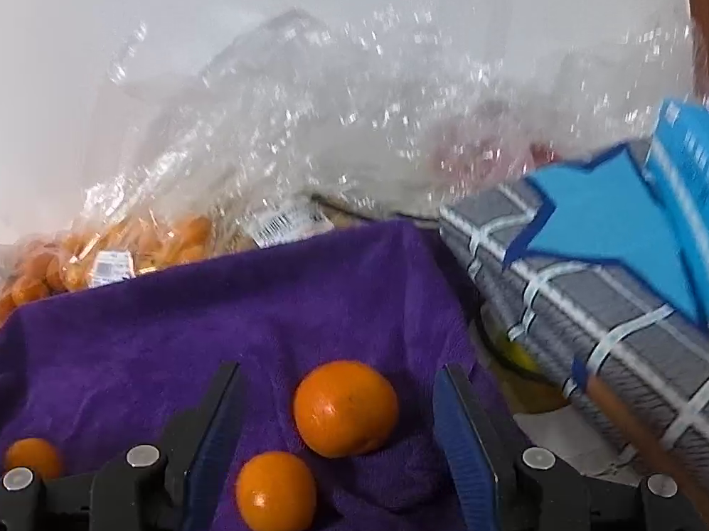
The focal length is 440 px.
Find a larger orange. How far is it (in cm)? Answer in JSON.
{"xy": [345, 408], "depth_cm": 16.3}
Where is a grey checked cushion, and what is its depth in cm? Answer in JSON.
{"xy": [688, 383], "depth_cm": 11.4}
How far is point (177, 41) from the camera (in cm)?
34.1
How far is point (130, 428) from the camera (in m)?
0.217
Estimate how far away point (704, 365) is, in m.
0.121
